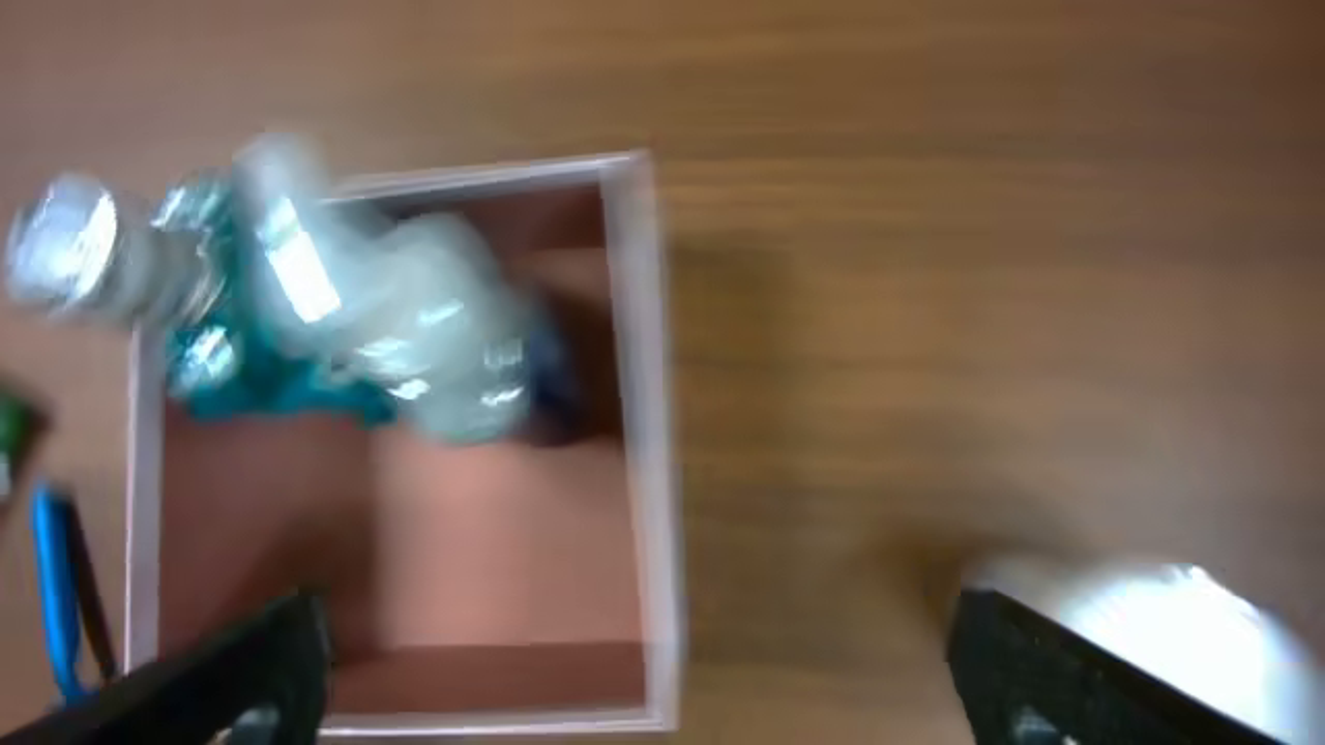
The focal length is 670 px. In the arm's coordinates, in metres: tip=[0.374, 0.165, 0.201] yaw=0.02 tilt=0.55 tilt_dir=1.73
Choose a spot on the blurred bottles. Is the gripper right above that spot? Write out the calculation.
Blurred bottles: pixel (394, 321)
Where the gripper would land: (696, 501)
Offset right in the picture ≈ -0.082 m
Offset up in the picture ≈ 0.058 m
Picture right, in the arm's axes = (cos(yaw), sin(yaw)) = (cos(0.02), sin(0.02)) = (1.000, 0.020)
Picture up, in the arm's axes = (-sin(yaw), cos(yaw)) = (-0.020, 1.000)
Move = offset right × picture right + offset up × picture up = -0.082 × (1.000, 0.020) + 0.058 × (-0.020, 1.000) = (-0.083, 0.056) m
Target = tip + move = (0.374, 0.165) + (-0.083, 0.056) = (0.291, 0.221) m
Length of the move = √((-0.083)² + 0.056²) = 0.100 m
Lined up (within 0.02 m)? 0.100 ≥ 0.02, so no
